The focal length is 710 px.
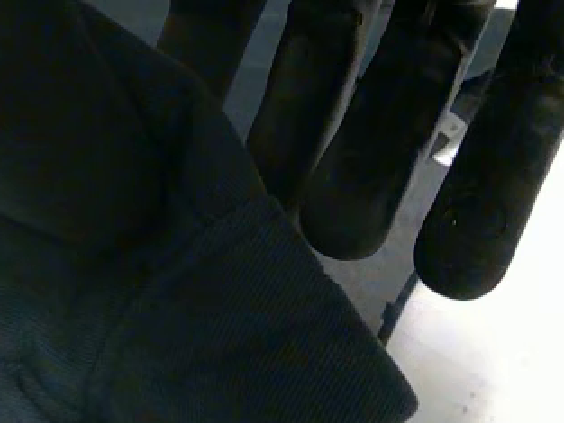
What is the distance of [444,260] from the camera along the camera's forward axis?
0.117m

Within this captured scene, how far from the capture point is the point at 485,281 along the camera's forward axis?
0.117 metres

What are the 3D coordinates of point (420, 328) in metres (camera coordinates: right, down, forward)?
(0.042, 0.036, 0.217)

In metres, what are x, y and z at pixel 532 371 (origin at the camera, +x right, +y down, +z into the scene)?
(0.075, 0.048, 0.214)

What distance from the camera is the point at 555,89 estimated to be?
11.6cm

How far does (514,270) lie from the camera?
0.836ft

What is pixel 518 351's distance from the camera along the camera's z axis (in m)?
0.219

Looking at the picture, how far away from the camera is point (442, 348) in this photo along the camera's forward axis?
0.212 m

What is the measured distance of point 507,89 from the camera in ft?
0.388

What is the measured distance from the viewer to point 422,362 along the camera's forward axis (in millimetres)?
205

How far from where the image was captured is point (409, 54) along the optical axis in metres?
0.125
